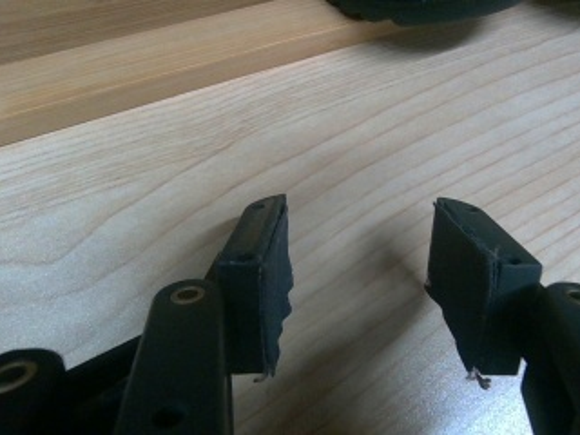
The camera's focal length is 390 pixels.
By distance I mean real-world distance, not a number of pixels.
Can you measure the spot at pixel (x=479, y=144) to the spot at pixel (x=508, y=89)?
It comes to 1.2 inches.
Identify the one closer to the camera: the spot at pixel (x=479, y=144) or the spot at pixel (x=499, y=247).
Closer: the spot at pixel (x=499, y=247)
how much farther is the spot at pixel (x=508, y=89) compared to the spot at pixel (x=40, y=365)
The gap is 3.3 inches.
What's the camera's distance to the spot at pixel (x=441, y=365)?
Roughly 3.9 inches.
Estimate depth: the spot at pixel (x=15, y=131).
Maybe 4.8 inches.
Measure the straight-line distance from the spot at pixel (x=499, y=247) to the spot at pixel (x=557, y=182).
~3.1 inches
